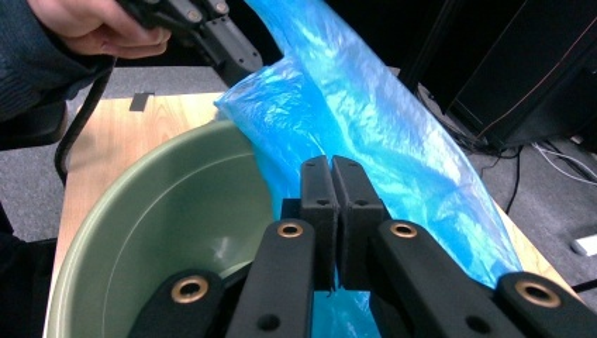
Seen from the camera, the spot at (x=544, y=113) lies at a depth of 1.363 meters.
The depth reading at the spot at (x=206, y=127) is 0.199 meters.
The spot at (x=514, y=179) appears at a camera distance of 1.486 meters.
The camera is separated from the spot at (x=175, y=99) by 0.525 meters.
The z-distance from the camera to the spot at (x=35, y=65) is 0.235 meters.
